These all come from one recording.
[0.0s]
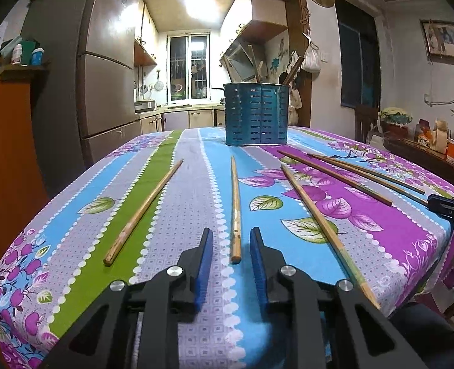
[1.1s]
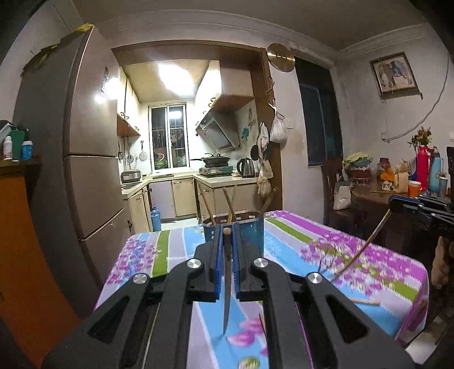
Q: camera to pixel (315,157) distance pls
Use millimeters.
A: The camera is 1724 mm from pixel (315,157).
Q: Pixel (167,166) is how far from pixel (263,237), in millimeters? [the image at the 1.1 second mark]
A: Just about 3258 mm.
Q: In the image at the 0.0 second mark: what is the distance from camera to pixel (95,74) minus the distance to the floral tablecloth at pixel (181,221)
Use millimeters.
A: It's 389 mm deeper.
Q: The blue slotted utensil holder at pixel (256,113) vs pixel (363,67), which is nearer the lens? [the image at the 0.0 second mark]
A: The blue slotted utensil holder at pixel (256,113) is closer to the camera.
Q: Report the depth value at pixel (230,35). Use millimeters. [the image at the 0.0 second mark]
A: Looks like 1854 mm.
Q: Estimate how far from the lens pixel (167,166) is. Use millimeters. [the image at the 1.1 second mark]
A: Roughly 3360 mm from the viewpoint.
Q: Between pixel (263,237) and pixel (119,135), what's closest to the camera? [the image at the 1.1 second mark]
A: Pixel (263,237) is nearer.
